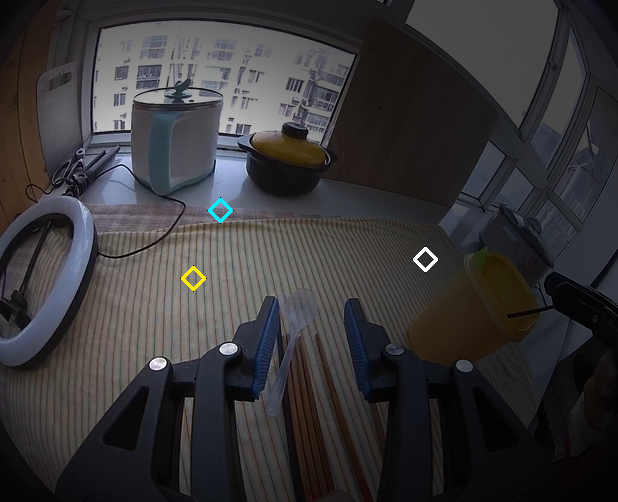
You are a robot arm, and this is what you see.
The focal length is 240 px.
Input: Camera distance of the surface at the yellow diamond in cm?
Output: 25
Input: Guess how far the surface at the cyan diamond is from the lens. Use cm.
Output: 35
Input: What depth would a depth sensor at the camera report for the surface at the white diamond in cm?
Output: 44
